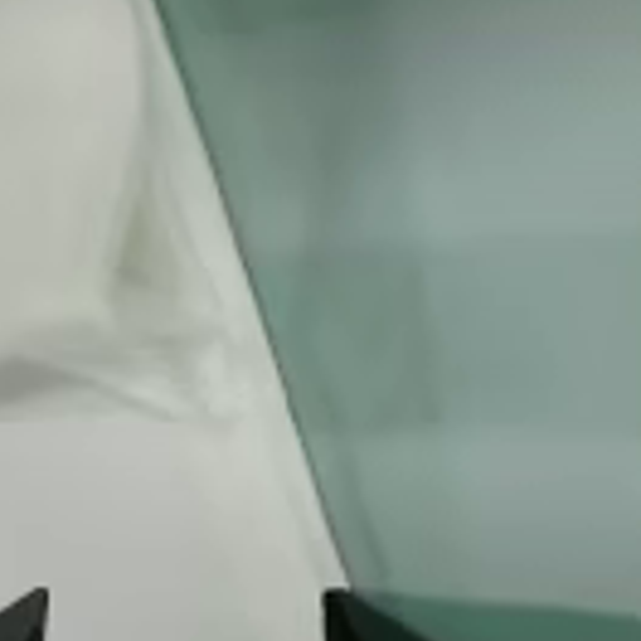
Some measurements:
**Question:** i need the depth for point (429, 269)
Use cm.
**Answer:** 20.4 centimeters or so.

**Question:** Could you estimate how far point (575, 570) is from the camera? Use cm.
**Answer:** Roughly 22.7 centimeters from the viewpoint.

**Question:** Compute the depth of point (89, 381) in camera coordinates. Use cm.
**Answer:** About 24.5 centimeters from the camera.

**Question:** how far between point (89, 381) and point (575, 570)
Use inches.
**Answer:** I get 4.3 inches.

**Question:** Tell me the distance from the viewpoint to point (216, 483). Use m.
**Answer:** It's roughly 0.248 meters from the lens.

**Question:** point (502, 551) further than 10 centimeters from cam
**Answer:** yes

